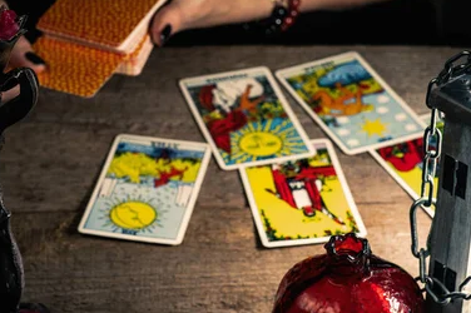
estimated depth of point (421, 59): 1077 mm
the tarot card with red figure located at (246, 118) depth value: 1014 mm
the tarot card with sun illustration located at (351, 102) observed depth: 1029 mm
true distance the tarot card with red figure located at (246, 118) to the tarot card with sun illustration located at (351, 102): 85 mm
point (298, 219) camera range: 911 mm
